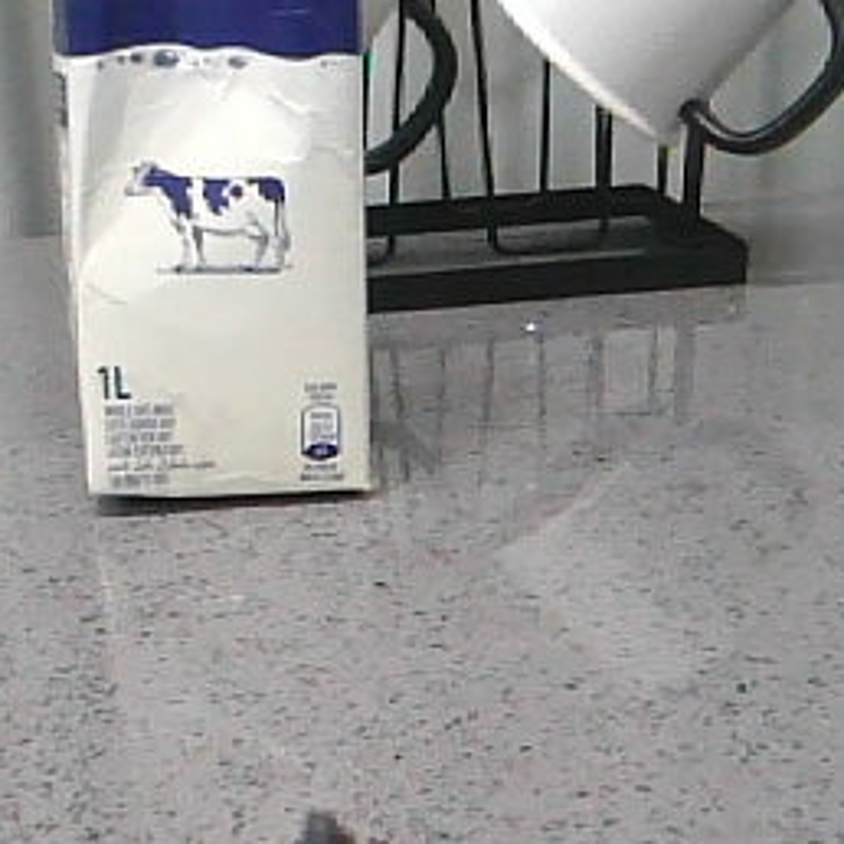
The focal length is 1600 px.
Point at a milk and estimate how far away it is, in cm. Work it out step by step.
Pixel: (207, 11)
Opposite edges: (65, 197), (362, 191)
Size in the image = sqrt((362 - 65)^2 + (197 - 191)^2) = 297 px
Real size: about 7.2 cm
Distance from the camera = focal length * real size / size in the image = 1600 * 7.2 / 297 = 38.8 cm
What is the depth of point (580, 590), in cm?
36.5
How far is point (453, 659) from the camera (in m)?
0.339
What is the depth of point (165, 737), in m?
0.314
